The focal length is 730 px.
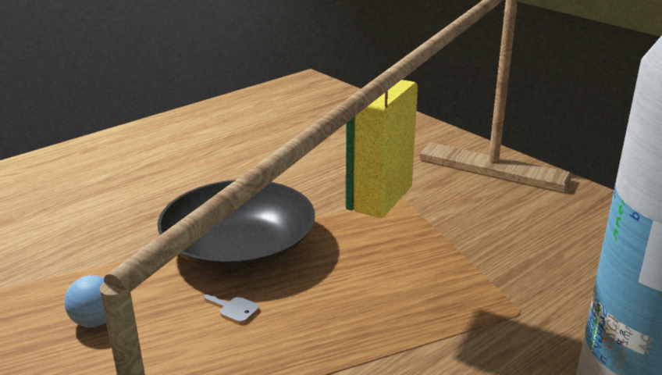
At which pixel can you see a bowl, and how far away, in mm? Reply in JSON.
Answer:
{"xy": [244, 226], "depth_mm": 689}

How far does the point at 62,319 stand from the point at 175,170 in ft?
0.851

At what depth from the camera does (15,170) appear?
0.805m

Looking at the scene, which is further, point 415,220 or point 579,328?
point 415,220

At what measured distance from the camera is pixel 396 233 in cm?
68.5

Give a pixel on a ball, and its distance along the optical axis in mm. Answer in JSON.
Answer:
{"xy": [85, 301], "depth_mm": 546}

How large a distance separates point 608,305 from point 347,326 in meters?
0.199

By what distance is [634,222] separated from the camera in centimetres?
42.1

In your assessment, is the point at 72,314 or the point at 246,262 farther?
the point at 246,262

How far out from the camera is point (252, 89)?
3.327ft

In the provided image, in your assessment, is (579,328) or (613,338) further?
(579,328)

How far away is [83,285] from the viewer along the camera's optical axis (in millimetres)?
551

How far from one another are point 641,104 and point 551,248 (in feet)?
0.919

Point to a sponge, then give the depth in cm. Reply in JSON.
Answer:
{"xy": [381, 151], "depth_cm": 49.8}

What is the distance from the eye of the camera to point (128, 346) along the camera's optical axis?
0.290 metres

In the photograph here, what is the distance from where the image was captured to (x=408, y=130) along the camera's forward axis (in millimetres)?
528

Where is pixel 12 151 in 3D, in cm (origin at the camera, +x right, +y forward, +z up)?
(-112.0, 255.6, 12.5)

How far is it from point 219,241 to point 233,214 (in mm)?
44

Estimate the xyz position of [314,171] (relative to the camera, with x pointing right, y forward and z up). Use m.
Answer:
(-0.018, 0.797, 0.018)

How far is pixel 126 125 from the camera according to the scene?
910mm

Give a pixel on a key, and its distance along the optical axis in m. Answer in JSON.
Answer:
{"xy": [235, 308], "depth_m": 0.582}
